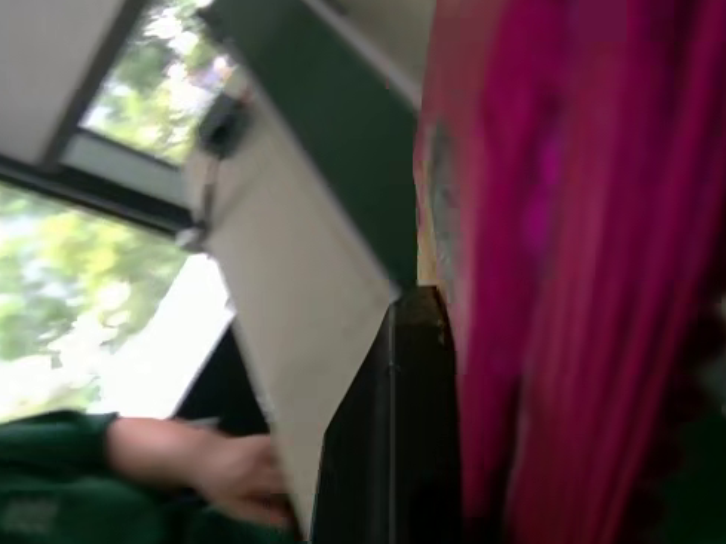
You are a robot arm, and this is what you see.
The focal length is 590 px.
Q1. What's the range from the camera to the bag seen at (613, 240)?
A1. Around 5.3 cm

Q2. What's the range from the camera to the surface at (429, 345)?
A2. Around 7.3 cm

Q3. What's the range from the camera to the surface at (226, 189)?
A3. Around 66.2 cm

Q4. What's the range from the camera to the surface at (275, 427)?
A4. Around 51.1 cm

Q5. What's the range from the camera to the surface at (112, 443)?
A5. Around 80.1 cm

